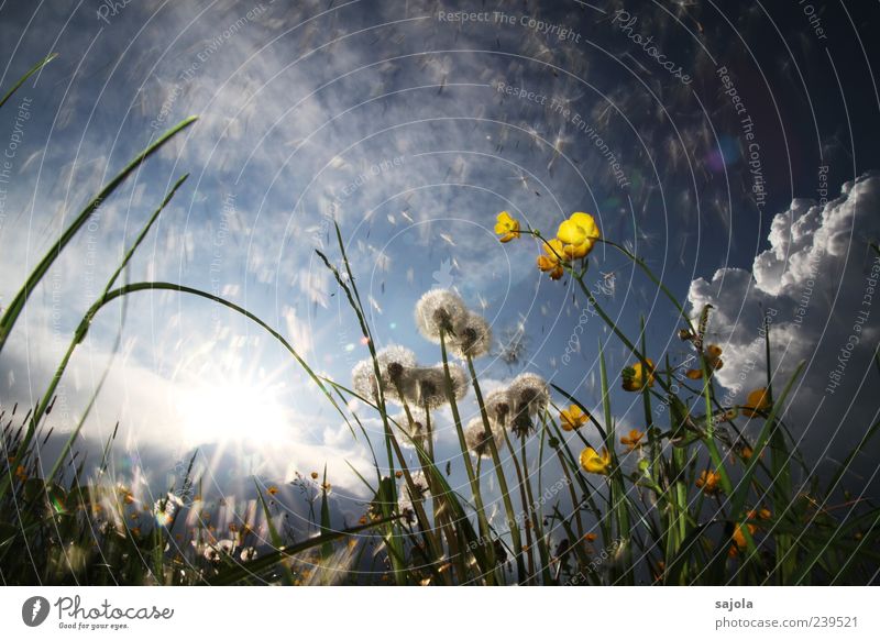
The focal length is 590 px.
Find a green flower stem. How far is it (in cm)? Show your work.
Location: (466, 460)
Opposite edges: (440, 332), (493, 574)
Size in the image = √((493 - 440)² + (574 - 332)²) = 248 px
Real size ≈ 19.0 cm
Distance from the camera = focal length × real size / size in the image = 590 × 19.0 / 248 = 45.2 cm
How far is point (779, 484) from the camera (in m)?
0.402
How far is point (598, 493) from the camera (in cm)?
46.1
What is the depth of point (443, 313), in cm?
62.0
